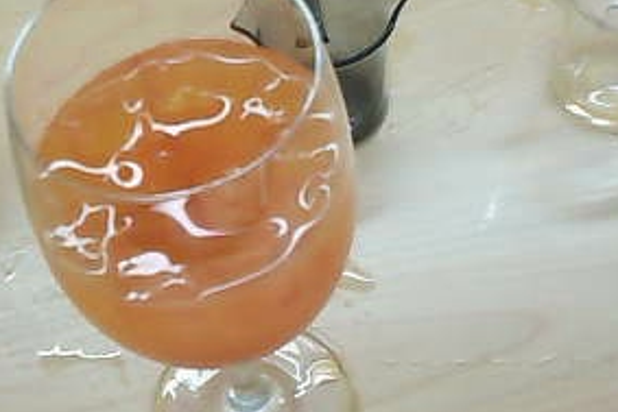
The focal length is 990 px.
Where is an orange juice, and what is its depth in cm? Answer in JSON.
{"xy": [193, 192], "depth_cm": 19.5}
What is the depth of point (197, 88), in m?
0.230
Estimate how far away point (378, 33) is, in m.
0.400
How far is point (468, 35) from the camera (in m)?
0.445
